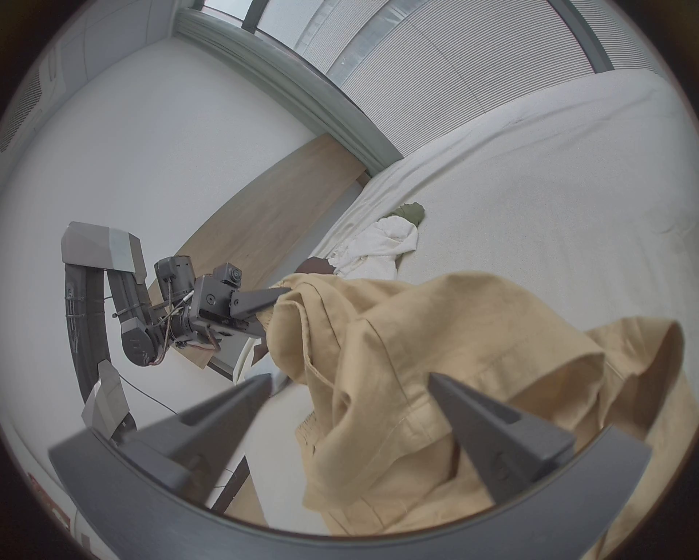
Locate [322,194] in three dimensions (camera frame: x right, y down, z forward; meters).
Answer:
(-0.147, -0.489, 1.019)

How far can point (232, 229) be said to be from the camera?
2.503 feet

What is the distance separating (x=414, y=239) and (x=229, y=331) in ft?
1.052

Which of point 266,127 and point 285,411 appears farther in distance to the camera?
point 266,127

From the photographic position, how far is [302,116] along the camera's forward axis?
1.045 m

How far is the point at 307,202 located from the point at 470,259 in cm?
92.7

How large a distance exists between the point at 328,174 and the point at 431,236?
3.200 feet

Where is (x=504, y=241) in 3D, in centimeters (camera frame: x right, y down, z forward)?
(19.1, -4.9, 19.0)

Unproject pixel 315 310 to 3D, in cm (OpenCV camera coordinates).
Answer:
(-2.3, 2.1, 13.2)

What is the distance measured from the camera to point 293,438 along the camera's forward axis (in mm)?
220

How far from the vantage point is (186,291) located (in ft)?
0.679

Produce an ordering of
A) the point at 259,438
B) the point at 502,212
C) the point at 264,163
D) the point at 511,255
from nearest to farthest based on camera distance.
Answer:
the point at 511,255 < the point at 502,212 < the point at 259,438 < the point at 264,163

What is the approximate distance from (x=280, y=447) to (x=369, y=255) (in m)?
0.352

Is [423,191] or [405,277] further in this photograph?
[423,191]

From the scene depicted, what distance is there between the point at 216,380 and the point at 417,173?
1.203 m

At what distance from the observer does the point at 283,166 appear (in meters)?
0.921

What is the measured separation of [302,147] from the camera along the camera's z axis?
3.257ft

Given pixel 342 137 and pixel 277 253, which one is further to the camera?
pixel 342 137

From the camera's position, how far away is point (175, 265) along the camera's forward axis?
201mm

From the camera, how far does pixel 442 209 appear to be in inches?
13.25

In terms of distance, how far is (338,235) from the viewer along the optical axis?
2.491ft

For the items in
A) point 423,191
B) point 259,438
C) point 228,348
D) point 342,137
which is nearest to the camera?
point 259,438

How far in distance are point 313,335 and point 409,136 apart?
131.7 centimetres
